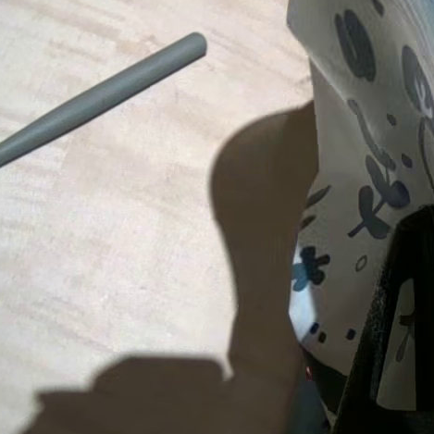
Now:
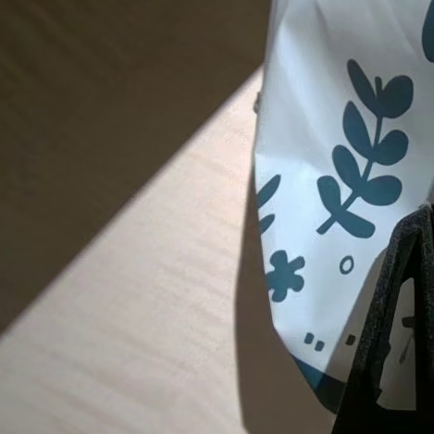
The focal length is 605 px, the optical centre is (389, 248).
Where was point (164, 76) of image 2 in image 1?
out of view
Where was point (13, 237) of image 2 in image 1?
out of view
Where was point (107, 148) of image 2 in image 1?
out of view
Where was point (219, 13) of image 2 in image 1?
out of view
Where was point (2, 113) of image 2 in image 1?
out of view
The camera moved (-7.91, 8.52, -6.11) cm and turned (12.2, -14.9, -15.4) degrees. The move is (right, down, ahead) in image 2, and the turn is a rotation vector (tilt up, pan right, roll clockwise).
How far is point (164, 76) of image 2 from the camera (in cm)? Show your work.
Match in image 1: out of view, so can't triangulate
Depth by eye ≈ 32.1 cm
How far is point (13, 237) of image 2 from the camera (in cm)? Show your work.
Match in image 1: out of view, so can't triangulate
Depth by eye ≈ 27.7 cm
